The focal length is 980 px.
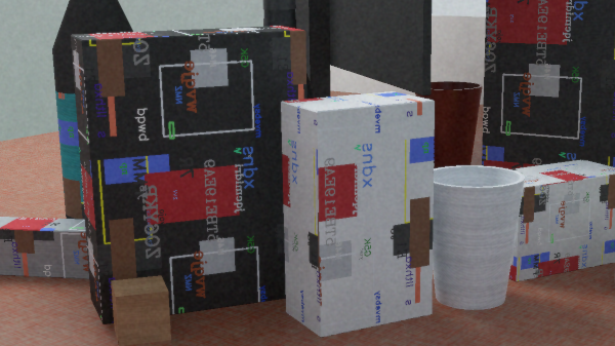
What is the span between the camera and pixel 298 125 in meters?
0.675

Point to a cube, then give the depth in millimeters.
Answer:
(140,310), 673 millimeters

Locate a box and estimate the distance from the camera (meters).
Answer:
(186, 160), 0.712 meters

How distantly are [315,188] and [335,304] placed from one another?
0.279ft

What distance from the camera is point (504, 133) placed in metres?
1.107

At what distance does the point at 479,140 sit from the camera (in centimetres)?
140.7

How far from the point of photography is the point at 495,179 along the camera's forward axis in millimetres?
763

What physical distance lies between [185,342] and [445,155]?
0.588 m

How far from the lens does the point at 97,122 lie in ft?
2.246

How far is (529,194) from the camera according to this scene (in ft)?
2.557

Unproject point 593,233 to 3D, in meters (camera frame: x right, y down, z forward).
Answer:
(0.241, 0.051, 0.818)

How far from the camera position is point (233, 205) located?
0.732 metres

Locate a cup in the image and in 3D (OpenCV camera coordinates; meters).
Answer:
[474, 234], at (0.122, 0.045, 0.711)

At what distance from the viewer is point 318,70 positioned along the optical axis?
1.151 meters

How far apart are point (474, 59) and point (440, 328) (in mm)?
1109

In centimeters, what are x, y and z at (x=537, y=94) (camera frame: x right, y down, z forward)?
(25.4, -8.6, 107.8)
